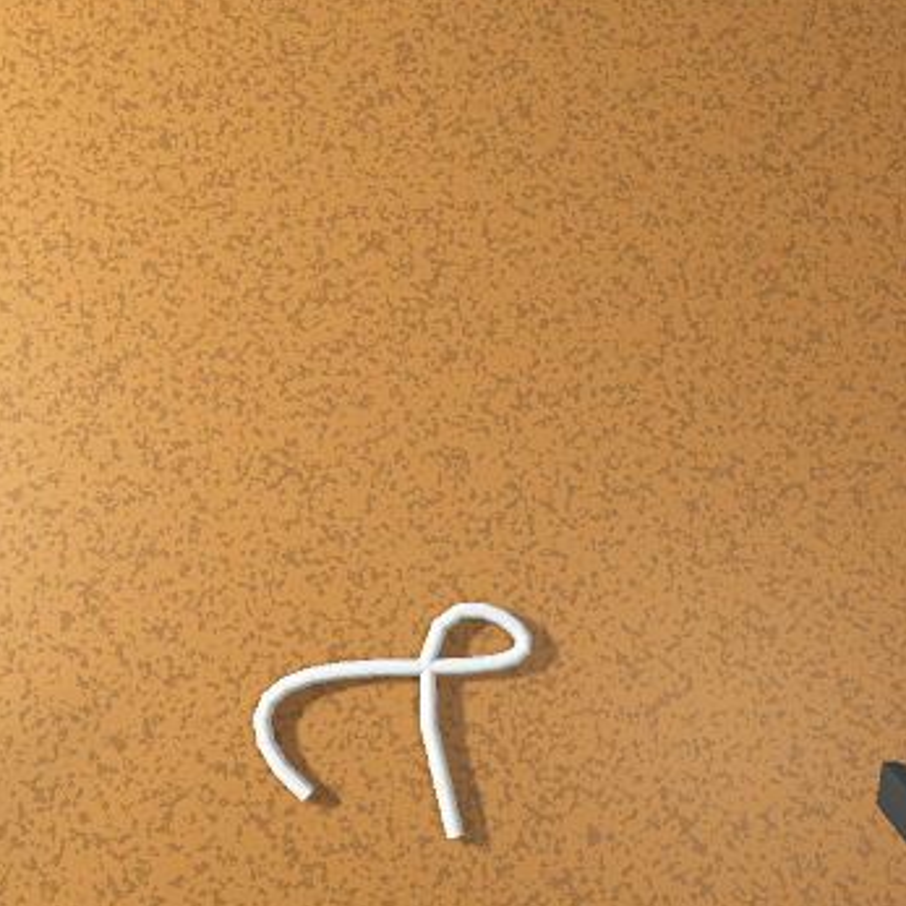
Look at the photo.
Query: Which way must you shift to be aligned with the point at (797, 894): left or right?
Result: The answer is right.
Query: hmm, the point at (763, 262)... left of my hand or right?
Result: Right, judging by the image.
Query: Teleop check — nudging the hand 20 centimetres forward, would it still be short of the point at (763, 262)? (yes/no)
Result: yes
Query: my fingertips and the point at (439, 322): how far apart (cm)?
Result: approx 24.8 centimetres
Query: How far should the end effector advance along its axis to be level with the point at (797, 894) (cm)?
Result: It's 16.1 centimetres.
